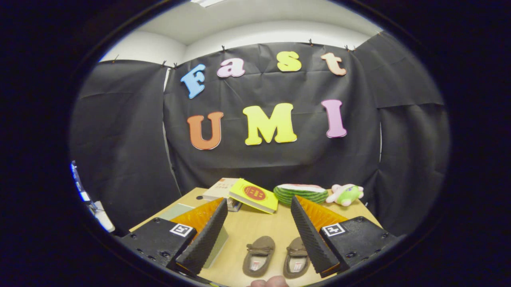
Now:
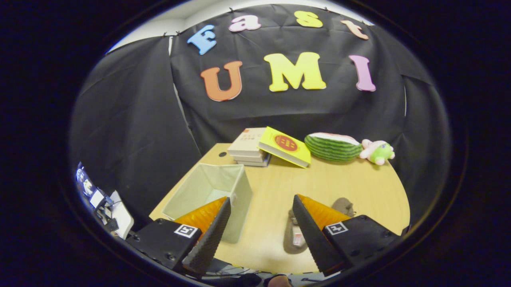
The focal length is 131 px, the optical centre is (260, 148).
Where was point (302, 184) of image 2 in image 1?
[267, 227]
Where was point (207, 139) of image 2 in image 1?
[187, 182]
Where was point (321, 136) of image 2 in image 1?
[287, 187]
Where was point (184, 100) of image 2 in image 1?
[170, 142]
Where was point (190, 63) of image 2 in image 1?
[179, 105]
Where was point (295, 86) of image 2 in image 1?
[268, 140]
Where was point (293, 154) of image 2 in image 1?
[260, 203]
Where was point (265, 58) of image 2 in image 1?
[243, 111]
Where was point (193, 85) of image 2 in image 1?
[180, 129]
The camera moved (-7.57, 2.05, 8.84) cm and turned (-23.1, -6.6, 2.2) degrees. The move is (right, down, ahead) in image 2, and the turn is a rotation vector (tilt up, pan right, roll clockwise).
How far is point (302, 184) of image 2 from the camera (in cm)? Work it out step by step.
Match in image 1: (267, 227)
Lens distortion: too large to triangulate
Depth ≈ 50.7 cm
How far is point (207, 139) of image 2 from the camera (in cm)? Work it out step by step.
Match in image 1: (187, 182)
Lens distortion: too large to triangulate
Depth ≈ 110.8 cm
